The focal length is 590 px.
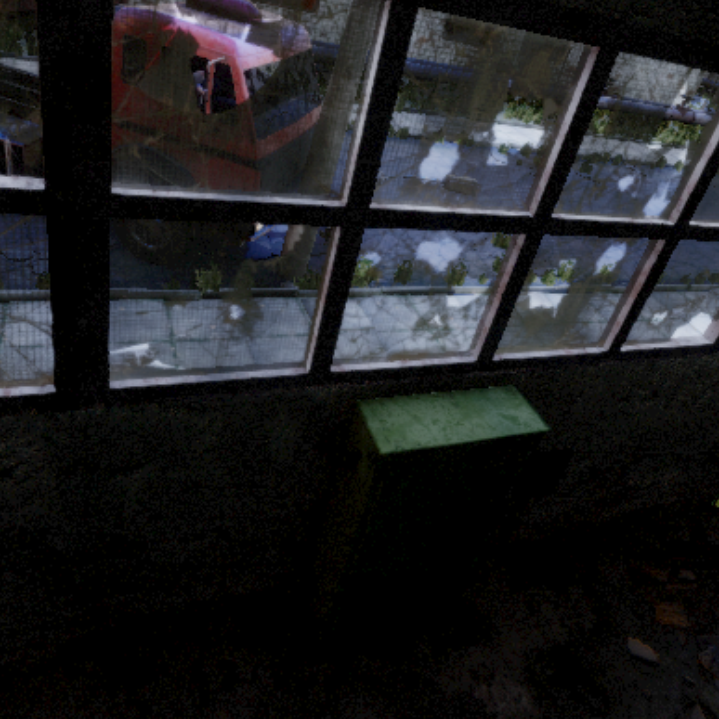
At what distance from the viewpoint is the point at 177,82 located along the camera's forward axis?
8.13 metres

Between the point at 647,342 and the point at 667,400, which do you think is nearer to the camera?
the point at 647,342

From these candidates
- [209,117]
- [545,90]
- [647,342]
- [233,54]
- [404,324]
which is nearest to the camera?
[647,342]

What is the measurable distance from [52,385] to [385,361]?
2.01 meters

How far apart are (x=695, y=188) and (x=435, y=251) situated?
821 centimetres

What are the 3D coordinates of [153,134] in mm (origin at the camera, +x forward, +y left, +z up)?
(8076, 2872, 3167)

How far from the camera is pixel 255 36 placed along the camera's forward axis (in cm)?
768

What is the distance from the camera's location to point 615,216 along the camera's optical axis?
4019 mm

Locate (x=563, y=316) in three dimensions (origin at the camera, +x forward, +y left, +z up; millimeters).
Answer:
(11082, -3886, 852)

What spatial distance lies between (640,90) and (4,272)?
3417 cm

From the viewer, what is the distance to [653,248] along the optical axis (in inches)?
172

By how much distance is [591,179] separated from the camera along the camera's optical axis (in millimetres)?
18850

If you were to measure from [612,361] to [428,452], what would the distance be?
2048 millimetres

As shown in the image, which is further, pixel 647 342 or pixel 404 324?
pixel 404 324

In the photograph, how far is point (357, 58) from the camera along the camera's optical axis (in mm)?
7923

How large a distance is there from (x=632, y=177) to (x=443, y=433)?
65.8 ft

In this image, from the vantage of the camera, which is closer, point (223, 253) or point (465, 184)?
point (223, 253)

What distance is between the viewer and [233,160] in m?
8.00

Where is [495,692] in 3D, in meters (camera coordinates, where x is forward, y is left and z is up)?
(5.45, -1.17, -2.77)

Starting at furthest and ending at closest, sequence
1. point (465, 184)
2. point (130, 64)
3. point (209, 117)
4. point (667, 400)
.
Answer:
point (130, 64) > point (465, 184) > point (209, 117) > point (667, 400)

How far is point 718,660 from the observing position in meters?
6.03

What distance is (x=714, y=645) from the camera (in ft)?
20.2

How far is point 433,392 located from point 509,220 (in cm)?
139
